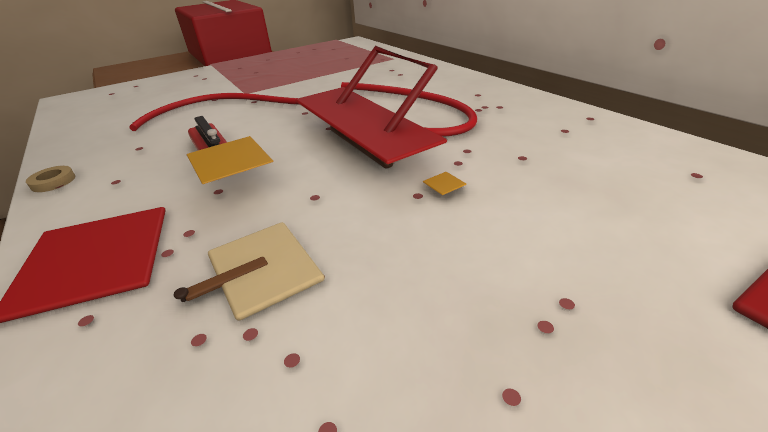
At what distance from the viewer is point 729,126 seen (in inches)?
40.40

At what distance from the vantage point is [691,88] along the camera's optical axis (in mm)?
857

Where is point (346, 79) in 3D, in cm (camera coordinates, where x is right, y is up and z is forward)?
(-10.9, 39.8, 113.0)

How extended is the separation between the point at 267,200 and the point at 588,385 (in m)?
0.499

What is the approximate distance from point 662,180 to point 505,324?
0.408 metres

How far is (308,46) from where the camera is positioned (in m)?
1.497

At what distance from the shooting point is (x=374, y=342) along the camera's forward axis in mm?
399

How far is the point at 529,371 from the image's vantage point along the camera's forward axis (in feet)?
1.194

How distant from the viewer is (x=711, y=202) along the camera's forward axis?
557 millimetres

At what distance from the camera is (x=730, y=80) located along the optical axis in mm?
796

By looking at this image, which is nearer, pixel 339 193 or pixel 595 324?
pixel 595 324

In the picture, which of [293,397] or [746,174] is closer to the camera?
[293,397]

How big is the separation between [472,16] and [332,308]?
1207 millimetres

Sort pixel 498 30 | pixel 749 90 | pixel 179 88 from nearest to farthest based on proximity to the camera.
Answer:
pixel 749 90, pixel 179 88, pixel 498 30

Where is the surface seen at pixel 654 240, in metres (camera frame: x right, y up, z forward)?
(0.348, -0.032, 0.499)

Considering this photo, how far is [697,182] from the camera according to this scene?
0.600 metres

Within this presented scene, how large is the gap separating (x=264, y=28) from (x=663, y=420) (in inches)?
63.77

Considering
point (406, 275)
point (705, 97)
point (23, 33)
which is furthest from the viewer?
point (23, 33)

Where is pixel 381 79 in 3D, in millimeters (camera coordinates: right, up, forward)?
(-7, 391, 1111)

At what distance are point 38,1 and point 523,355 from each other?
232.5cm

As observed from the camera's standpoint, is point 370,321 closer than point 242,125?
Yes

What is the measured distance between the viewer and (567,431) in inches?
12.57

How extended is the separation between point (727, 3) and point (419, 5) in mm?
991
